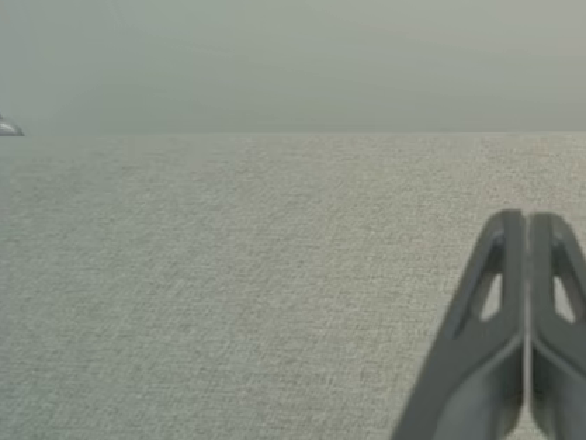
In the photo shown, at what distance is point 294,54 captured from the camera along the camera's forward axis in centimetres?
75.9

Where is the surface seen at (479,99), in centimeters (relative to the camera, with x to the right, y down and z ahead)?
(18.6, -12.3, 68.9)

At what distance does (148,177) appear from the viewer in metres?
0.503

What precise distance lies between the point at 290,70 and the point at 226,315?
46.7cm

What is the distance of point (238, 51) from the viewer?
78.7 cm

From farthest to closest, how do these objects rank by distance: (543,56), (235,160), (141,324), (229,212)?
(543,56)
(235,160)
(229,212)
(141,324)

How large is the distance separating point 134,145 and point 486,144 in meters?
0.265

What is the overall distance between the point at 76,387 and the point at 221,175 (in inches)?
7.32

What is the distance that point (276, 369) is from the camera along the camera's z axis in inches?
12.45

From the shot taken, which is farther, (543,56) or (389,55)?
(389,55)

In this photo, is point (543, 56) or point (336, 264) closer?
point (336, 264)

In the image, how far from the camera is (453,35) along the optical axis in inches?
26.05

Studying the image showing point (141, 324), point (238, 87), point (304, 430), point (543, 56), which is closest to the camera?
point (304, 430)

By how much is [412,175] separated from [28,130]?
70.3 centimetres

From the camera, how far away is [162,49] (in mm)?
832

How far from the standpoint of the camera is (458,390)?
7.3cm

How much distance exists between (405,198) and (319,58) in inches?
14.66

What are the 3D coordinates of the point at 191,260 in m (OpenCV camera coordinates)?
(-0.051, 0.021, 0.400)

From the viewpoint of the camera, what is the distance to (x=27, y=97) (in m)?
0.972

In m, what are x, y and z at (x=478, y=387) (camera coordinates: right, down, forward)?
(0.019, 0.018, 0.073)

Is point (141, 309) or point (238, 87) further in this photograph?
point (238, 87)

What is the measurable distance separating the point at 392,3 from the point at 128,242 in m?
0.376

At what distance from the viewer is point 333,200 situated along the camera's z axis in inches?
16.87
